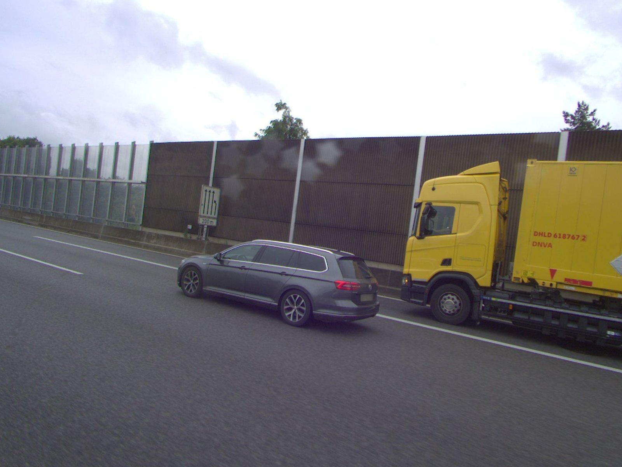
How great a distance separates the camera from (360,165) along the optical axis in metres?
17.2

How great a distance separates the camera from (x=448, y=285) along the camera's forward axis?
9485mm

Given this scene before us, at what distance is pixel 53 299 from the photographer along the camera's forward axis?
21.4 feet

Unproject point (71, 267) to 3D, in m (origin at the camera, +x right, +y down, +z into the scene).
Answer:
(-6.37, 0.88, 10.46)

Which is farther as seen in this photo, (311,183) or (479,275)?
(311,183)

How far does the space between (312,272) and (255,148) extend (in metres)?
14.8

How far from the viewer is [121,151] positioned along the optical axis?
27877mm

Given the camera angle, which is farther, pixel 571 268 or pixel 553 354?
pixel 571 268

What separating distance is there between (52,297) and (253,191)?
14235mm

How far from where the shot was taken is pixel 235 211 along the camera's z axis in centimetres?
2098

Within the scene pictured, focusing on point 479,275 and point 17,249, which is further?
point 17,249

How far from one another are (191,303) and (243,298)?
1.07 meters

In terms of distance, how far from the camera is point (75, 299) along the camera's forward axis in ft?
21.9

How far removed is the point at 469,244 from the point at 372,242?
739cm

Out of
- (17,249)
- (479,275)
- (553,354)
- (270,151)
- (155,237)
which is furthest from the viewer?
(155,237)

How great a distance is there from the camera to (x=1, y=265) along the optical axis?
30.0 ft

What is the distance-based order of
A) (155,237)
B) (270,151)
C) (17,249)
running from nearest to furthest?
(17,249) → (270,151) → (155,237)

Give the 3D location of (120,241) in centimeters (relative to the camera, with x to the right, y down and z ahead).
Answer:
(-1143, 50, 2353)

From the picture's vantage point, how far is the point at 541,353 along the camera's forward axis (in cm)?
757

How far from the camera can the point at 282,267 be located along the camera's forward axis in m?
7.18

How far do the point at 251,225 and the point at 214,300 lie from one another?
12.1 m

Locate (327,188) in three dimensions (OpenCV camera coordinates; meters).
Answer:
(0.82, -2.00, 17.98)

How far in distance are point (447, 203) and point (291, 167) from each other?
10742 millimetres
